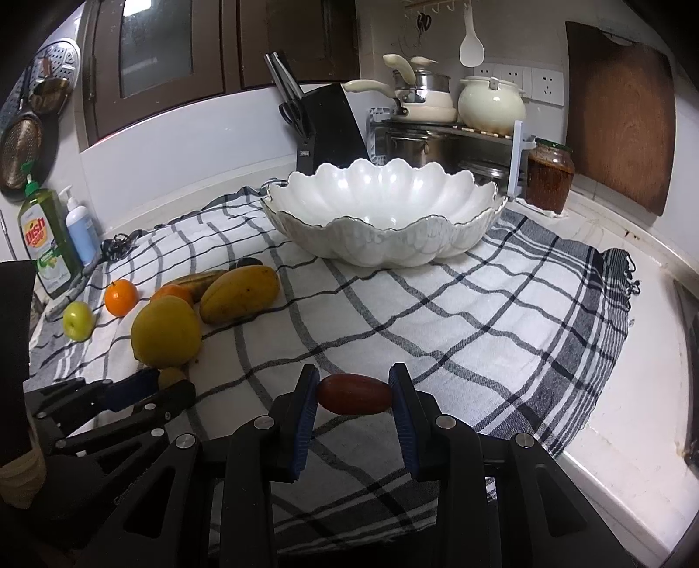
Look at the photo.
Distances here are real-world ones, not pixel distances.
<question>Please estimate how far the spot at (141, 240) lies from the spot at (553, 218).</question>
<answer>31.5 inches.</answer>
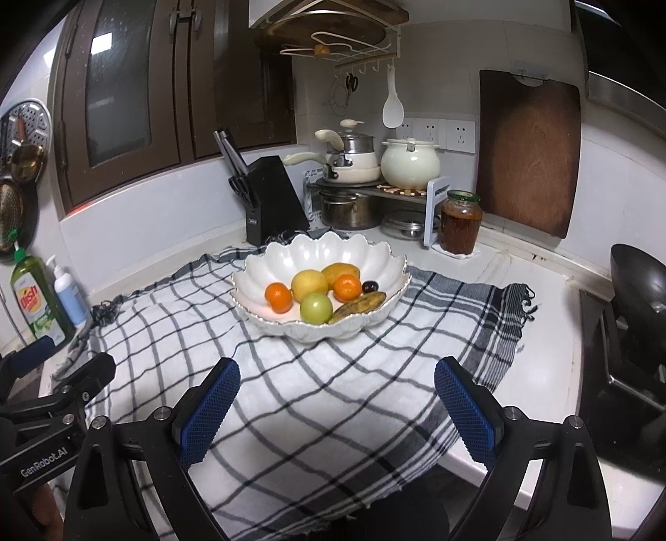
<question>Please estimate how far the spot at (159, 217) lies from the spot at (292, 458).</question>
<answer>24.3 inches.</answer>
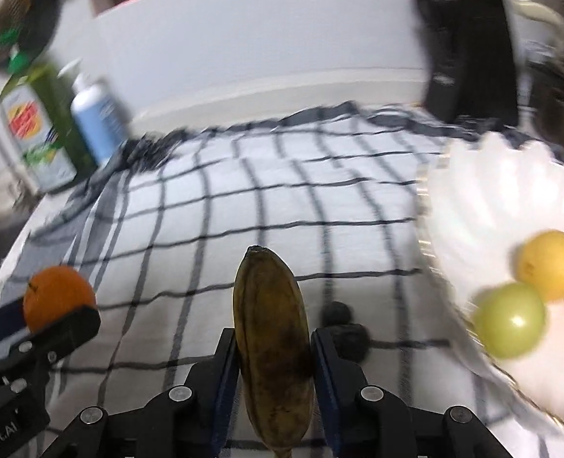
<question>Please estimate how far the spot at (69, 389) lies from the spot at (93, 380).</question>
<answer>1.0 inches.</answer>
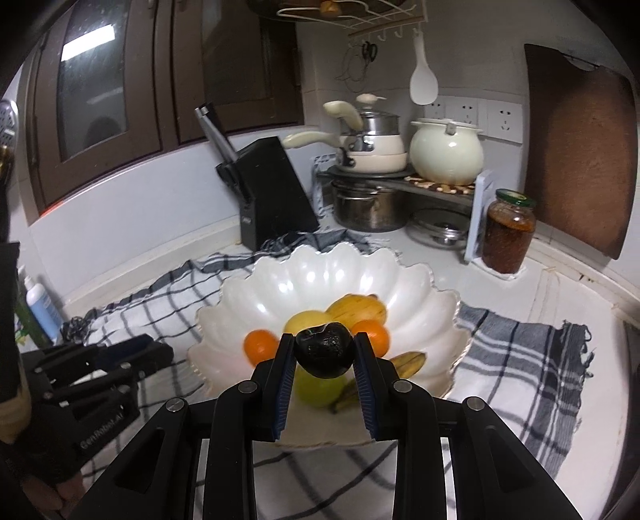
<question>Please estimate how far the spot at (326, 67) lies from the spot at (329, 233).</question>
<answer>19.2 inches.</answer>
